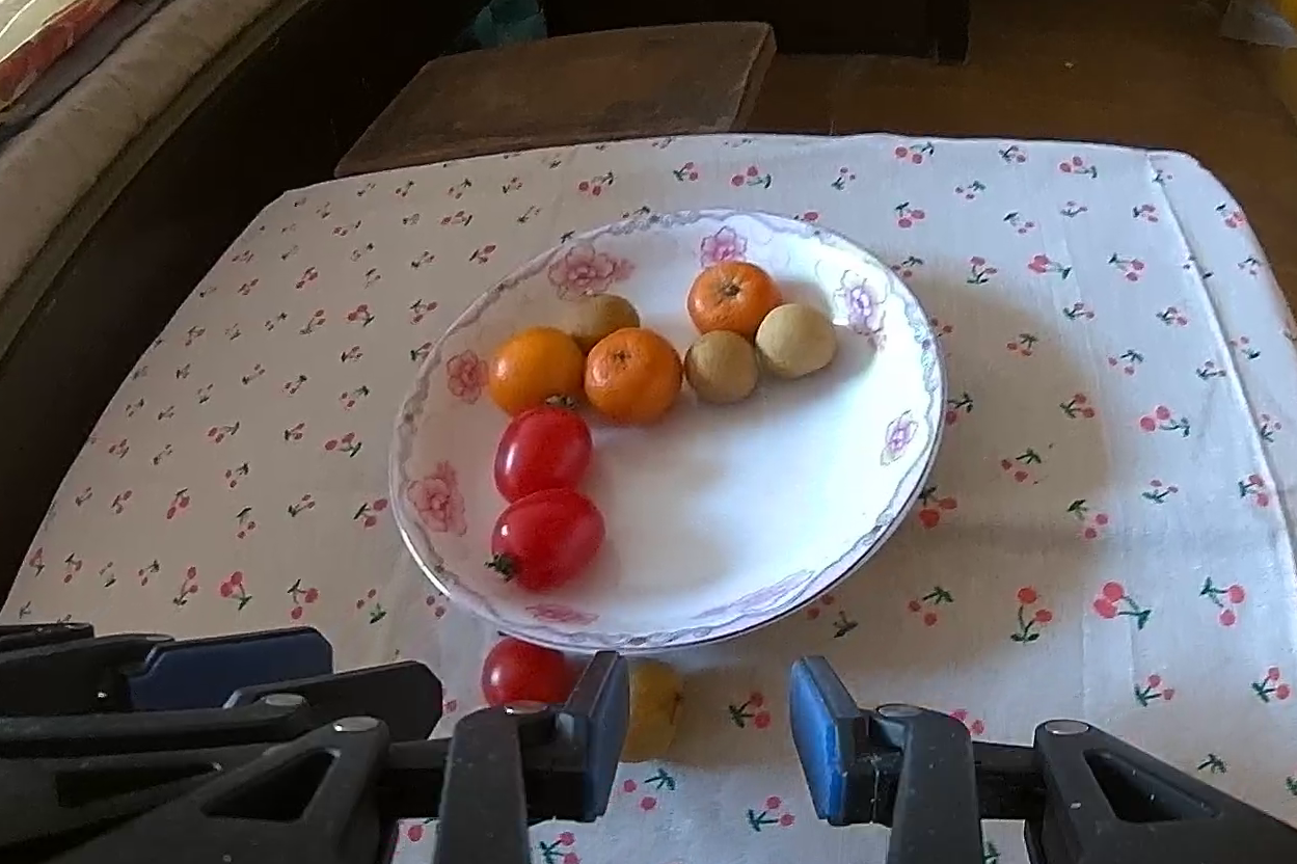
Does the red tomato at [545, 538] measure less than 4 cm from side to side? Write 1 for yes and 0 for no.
1

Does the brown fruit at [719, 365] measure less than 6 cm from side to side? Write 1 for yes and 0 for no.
1

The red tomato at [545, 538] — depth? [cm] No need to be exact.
23 cm

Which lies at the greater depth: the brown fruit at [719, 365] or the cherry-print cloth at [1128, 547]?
The brown fruit

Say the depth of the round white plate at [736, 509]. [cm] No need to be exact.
25 cm

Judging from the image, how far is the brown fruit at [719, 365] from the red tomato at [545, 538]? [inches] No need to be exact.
3 in

